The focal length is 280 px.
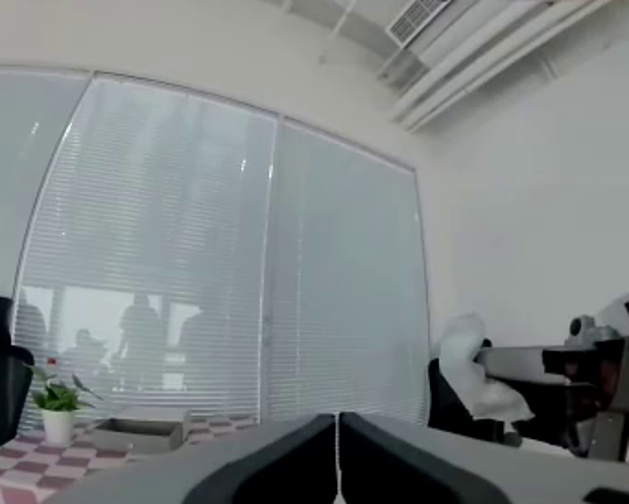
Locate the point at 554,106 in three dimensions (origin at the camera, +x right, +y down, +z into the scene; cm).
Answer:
(154.6, -102.4, 138.4)

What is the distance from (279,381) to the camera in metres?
1.227

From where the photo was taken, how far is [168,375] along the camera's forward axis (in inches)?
40.77

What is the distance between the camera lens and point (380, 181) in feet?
6.209

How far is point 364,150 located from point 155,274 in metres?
1.518

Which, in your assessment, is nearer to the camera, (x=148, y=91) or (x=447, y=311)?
(x=148, y=91)

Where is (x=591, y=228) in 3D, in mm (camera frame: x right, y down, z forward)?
(1487, -178, 1111)

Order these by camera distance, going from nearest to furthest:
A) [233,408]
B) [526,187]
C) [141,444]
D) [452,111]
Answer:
[141,444] → [233,408] → [526,187] → [452,111]

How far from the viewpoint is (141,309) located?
1069 mm

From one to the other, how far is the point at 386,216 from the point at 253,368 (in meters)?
1.247

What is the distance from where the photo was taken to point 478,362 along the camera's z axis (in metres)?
0.232

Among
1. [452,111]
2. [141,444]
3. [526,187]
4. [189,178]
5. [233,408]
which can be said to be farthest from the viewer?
[452,111]

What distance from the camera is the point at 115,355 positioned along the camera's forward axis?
96.8 cm

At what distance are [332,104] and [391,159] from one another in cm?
58.2

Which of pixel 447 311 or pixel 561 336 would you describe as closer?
pixel 561 336

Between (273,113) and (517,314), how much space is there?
1.916m

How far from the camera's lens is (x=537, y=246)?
1.379 m

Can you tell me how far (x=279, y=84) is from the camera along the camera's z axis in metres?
1.731

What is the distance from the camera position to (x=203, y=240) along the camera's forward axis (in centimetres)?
127.1

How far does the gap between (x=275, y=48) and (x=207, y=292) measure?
5.750ft

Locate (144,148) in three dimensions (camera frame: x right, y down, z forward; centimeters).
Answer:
(-83.5, -52.2, 125.9)

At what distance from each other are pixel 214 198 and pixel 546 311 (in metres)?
1.888
